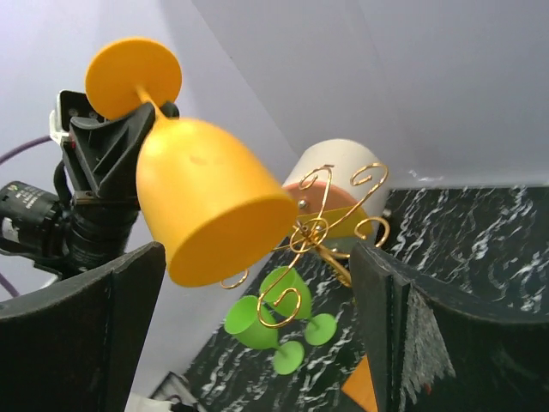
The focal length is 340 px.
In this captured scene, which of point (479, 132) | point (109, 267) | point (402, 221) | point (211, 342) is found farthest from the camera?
point (211, 342)

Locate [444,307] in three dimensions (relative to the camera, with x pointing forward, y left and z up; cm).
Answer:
(7.3, -3.7, -2.1)

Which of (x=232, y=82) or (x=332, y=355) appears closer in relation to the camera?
(x=332, y=355)

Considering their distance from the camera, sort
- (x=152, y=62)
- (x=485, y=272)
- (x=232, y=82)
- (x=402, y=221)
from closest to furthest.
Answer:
(x=152, y=62)
(x=485, y=272)
(x=402, y=221)
(x=232, y=82)

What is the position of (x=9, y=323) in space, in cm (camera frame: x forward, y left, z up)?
(5.9, 4.7, -2.0)

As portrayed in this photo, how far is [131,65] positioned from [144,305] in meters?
0.194

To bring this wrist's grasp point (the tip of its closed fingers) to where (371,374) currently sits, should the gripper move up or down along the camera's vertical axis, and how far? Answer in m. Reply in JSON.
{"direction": "down", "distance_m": 0.043}

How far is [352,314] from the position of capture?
699 mm

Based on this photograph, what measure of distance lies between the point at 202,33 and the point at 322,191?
58.3cm

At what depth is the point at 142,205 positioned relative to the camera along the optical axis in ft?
0.639

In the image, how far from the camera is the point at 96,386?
8.8 centimetres

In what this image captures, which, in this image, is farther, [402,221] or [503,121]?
[402,221]

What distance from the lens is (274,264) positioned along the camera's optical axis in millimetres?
993

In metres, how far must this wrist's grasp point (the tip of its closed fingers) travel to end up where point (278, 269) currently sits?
0.539

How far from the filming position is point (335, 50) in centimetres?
77.4

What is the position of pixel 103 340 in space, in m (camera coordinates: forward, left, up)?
(0.092, 0.047, -0.036)

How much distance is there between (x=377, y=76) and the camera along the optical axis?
75.9 cm

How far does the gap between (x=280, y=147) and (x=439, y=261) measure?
60.1cm

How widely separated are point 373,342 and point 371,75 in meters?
0.761

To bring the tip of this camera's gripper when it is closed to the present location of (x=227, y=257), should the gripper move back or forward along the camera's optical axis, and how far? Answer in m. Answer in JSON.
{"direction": "forward", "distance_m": 0.045}

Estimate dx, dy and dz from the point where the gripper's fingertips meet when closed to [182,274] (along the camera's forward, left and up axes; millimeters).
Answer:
(29, 41, -18)

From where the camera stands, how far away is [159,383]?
34.84 inches

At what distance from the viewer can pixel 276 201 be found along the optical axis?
18.0cm

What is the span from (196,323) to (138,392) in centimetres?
21.8

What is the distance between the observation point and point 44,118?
0.713 meters

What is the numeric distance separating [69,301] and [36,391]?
19 millimetres
